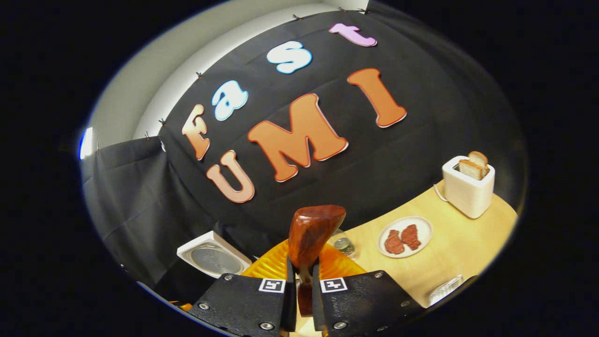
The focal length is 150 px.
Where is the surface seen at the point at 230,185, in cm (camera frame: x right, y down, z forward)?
(-40.7, 8.7, 80.2)

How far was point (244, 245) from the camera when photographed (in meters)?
0.99

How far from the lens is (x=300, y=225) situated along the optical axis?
77 mm

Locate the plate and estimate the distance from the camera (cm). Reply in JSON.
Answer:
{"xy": [405, 237], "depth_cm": 38.4}

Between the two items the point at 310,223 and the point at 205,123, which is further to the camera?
the point at 205,123

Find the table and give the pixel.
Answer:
[458, 252]

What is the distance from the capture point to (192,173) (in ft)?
2.76

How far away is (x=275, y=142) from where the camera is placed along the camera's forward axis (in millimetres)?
649

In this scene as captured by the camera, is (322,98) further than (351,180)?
No

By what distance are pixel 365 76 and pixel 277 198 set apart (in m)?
0.79

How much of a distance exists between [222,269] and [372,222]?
69.8 cm

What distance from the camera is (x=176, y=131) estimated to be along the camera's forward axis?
79.6 cm

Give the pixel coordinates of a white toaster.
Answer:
[468, 187]

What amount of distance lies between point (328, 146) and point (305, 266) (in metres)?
0.57

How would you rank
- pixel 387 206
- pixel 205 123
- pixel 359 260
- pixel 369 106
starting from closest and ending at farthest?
1. pixel 359 260
2. pixel 369 106
3. pixel 387 206
4. pixel 205 123

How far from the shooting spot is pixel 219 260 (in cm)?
38.7

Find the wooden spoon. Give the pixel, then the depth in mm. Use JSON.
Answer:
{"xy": [312, 234], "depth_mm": 78}

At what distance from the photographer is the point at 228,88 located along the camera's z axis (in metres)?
0.62

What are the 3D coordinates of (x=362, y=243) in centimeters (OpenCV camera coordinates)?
(25.5, 33.8, 52.1)

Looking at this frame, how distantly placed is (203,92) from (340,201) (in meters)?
1.07

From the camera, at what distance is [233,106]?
64.4cm
